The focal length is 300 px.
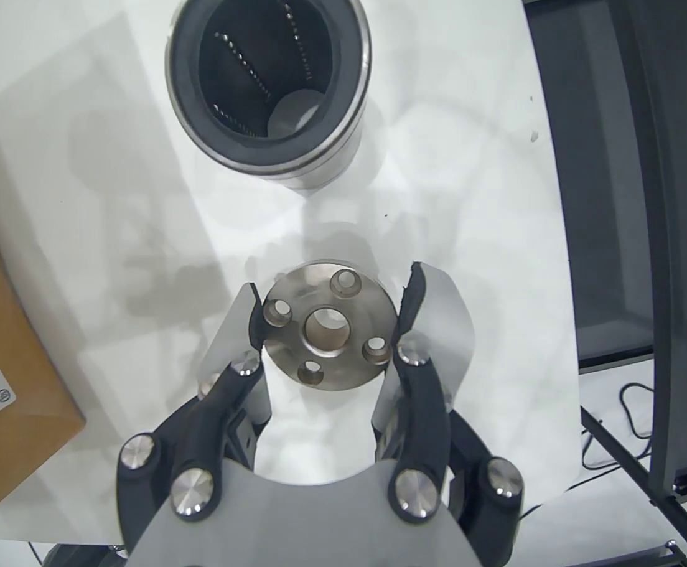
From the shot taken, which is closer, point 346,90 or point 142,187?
point 346,90

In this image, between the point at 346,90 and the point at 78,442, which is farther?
the point at 78,442

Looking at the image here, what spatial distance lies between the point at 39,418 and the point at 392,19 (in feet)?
0.924

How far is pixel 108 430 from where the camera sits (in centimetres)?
18.6

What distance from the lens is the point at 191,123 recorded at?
0.230 ft

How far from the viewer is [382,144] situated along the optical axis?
134mm

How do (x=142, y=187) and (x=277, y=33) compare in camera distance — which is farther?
(x=142, y=187)

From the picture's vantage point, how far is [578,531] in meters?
0.877

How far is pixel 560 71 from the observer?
625 mm

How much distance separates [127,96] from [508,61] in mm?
176

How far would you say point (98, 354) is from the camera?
0.562 feet

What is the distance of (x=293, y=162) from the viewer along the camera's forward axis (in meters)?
0.072

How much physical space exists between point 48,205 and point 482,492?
234 mm

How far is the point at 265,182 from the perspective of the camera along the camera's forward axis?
0.141m

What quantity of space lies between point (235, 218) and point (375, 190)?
7.0 cm

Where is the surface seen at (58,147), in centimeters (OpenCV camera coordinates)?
(-15.4, -7.4, 14.1)

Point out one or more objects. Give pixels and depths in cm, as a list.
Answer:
- upright metal cylinder (270, 75): 10.7 cm
- round metal flange (323, 325): 11.6 cm

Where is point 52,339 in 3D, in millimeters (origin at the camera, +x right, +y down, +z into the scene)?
(-189, 37, 170)
